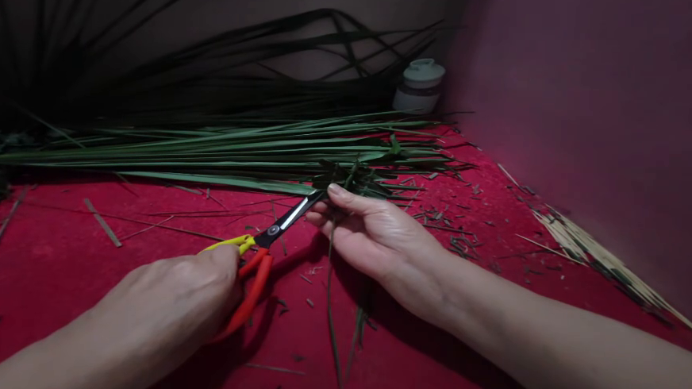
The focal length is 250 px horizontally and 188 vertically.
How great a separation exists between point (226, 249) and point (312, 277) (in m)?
0.088

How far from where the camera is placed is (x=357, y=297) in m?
0.232

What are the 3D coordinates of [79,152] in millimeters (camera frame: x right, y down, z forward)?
(-364, -74, 310)

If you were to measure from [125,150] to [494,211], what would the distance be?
19.29 inches

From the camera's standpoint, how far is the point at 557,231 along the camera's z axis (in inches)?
11.87

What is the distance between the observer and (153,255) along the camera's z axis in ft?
0.818

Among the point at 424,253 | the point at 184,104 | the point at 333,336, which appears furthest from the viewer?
the point at 184,104

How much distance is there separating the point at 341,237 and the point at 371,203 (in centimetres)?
5.1

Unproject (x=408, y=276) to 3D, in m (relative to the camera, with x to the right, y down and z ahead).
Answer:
(0.042, 0.073, 0.185)

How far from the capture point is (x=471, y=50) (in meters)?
0.368

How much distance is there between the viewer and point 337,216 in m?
0.254

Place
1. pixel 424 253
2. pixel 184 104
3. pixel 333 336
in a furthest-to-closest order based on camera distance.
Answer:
pixel 184 104 → pixel 333 336 → pixel 424 253

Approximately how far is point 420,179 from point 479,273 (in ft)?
0.629

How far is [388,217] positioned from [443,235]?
0.116 m

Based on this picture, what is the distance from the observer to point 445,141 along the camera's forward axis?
0.422 metres

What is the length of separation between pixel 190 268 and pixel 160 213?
0.575 feet

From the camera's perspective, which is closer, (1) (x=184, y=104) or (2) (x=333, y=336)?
(2) (x=333, y=336)

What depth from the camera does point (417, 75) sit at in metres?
0.411

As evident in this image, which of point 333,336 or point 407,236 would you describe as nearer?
point 407,236

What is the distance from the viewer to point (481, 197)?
0.333m

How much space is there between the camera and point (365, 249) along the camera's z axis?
0.203 meters

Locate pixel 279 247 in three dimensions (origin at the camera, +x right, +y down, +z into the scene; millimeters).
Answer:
(-69, 71, 263)
